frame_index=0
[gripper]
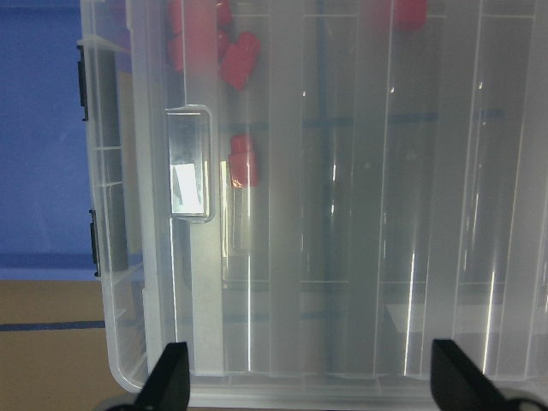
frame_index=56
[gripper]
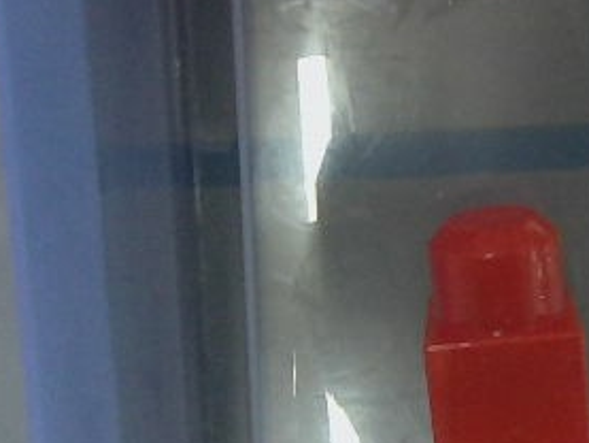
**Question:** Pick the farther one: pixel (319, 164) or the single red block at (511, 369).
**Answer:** Pixel (319, 164) is farther.

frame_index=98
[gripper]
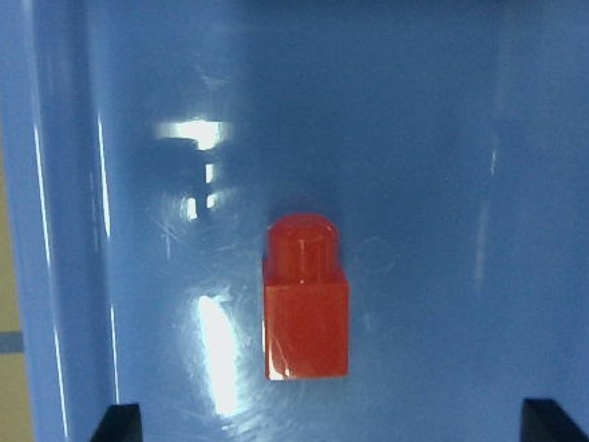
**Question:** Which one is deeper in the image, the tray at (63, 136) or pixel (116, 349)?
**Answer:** It's pixel (116, 349).

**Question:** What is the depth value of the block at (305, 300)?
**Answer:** The block at (305, 300) sits about 22.8 centimetres away.

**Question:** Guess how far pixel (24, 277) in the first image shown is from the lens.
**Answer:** About 46.7 centimetres from the camera.

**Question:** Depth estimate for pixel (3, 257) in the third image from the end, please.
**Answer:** Roughly 47.9 centimetres.

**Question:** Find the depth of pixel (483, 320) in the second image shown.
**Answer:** Maybe 18.8 centimetres.

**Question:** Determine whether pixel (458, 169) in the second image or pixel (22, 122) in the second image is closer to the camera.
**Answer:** The nearer one is pixel (22, 122) in the second image.

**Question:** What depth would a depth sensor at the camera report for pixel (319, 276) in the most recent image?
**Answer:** Somewhere near 23.1 centimetres.

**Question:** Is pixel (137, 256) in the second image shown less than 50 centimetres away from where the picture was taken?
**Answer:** yes

